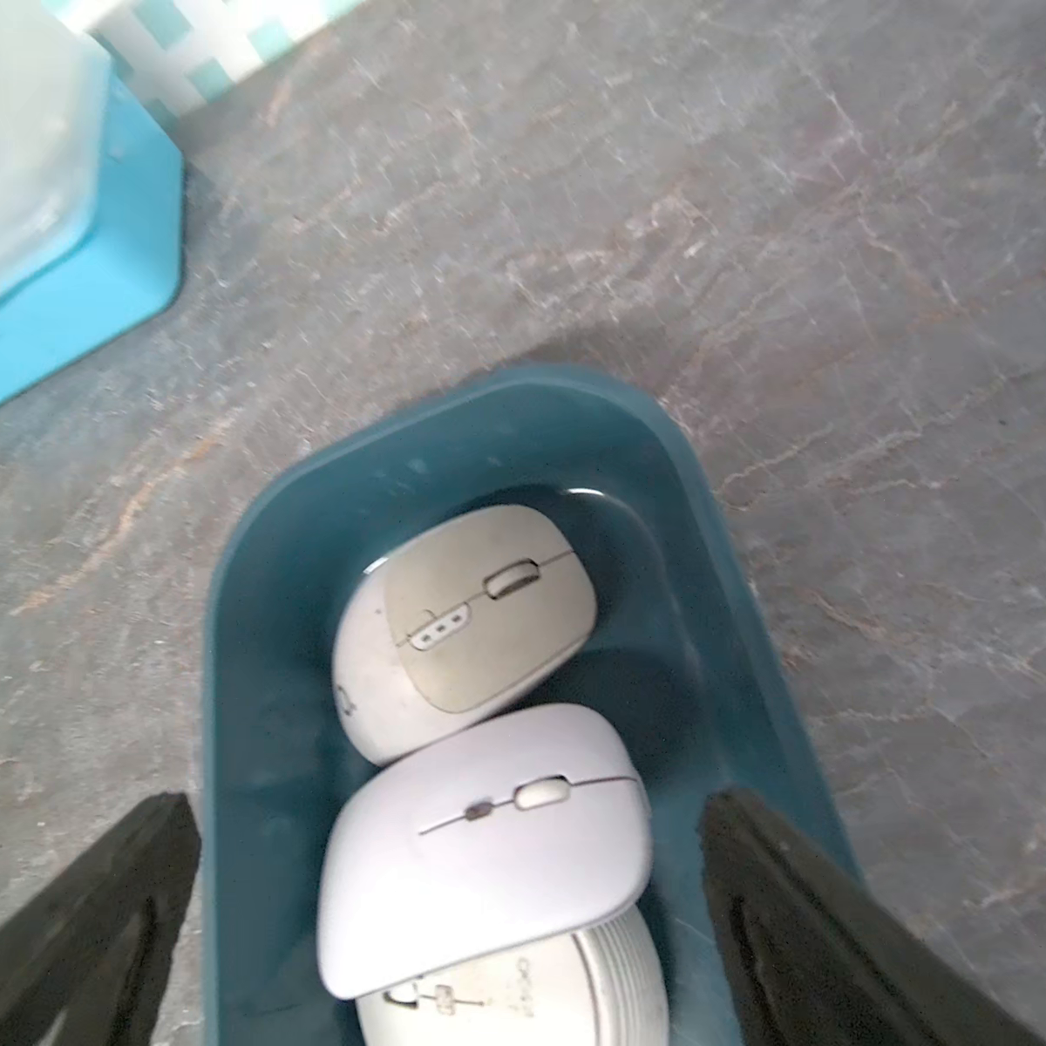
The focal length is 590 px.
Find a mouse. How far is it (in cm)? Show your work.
Position in the image: (473, 607)
Edges: (333, 685), (580, 562)
Size in the image = √((580 − 333)² + (685 − 562)²) = 276 px
True size ≈ 9.7 cm
Distance from the camera = focal length × true size ÷ size in the image = 590 × 9.7 ÷ 276 = 20.7 cm
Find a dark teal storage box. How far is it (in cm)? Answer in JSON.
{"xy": [560, 441], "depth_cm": 19.9}
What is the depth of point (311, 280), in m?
0.331
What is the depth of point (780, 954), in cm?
8.0
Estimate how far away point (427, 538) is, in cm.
20.7
